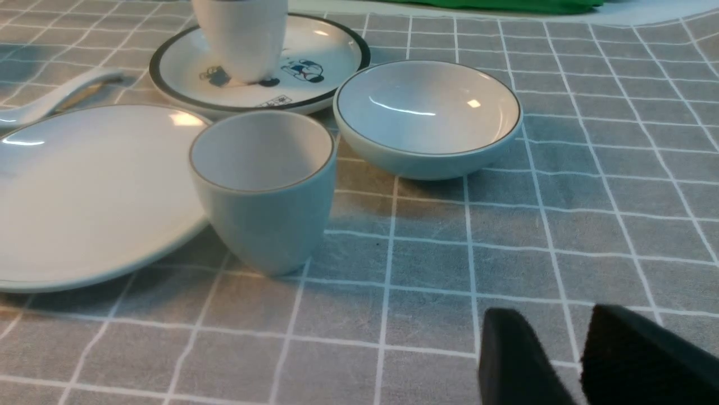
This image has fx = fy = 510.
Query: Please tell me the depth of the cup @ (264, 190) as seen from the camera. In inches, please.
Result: 9.0 inches
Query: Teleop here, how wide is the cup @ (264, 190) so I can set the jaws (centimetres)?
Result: 6.6 centimetres
